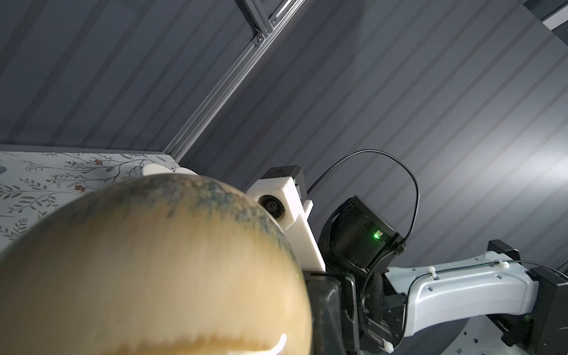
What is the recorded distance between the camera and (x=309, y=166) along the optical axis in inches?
27.62

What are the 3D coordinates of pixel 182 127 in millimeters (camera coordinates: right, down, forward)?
(-305, -142, 746)

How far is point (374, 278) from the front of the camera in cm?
24.5

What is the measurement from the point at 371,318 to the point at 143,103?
1.987 feet

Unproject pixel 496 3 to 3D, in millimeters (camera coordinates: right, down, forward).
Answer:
(551, -421, 564)

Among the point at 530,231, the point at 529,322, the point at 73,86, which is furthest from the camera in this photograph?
the point at 530,231

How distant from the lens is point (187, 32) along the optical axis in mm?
516

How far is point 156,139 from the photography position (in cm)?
70.0

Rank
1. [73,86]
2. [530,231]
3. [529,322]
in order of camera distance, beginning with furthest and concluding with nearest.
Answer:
[530,231]
[73,86]
[529,322]

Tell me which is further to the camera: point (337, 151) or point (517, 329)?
point (337, 151)

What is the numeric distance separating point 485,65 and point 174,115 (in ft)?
2.776

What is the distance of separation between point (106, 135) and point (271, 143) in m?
0.392

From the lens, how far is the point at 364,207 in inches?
9.33

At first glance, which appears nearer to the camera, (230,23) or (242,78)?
(230,23)

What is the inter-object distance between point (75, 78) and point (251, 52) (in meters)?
0.416

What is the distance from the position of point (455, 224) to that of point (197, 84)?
0.793 m

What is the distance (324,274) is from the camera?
191 millimetres

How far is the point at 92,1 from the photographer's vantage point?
36.5 cm

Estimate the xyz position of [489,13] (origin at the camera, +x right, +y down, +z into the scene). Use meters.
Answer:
(0.535, -0.399, 0.570)

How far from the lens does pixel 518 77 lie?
1.850ft

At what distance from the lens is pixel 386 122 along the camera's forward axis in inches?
25.39

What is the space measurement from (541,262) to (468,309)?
560mm

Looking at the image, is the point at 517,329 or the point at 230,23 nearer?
the point at 517,329
